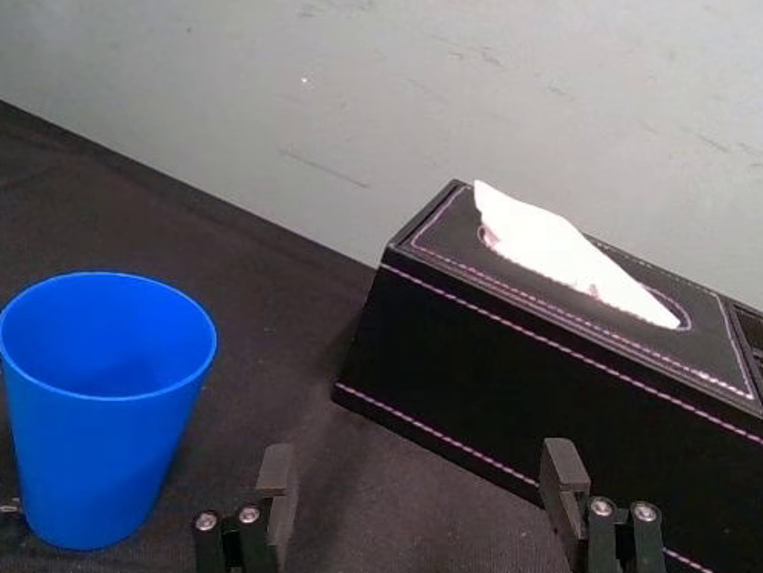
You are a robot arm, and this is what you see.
Q1. What's the biggest dimension of the blue cup?
A1. The estimated length of the blue cup is 0.094 m.

Q2. For a two-finger grasp, how wide is the blue cup?
A2. Width-wise, the blue cup comes in at 0.055 m.

Q3. How far back from the lens is the blue cup?
A3. As far as I can tell, the blue cup is 0.228 m from the camera.

